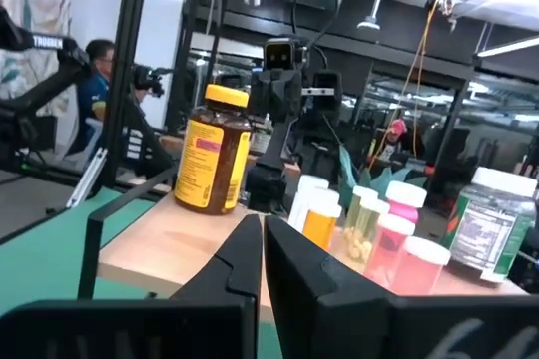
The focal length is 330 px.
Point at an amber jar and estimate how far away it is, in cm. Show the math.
Pixel: (218, 125)
Endpoints: (202, 213), (227, 88)
Apparent span = √((227 - 202)² + (213 - 88)²) = 127 px
True span ≈ 13.0 cm
Distance = focal length × true span / apparent span = 330 × 13.0 / 127 = 33.8 cm
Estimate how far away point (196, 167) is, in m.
0.325
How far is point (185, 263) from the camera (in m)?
0.235
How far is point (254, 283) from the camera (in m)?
0.064
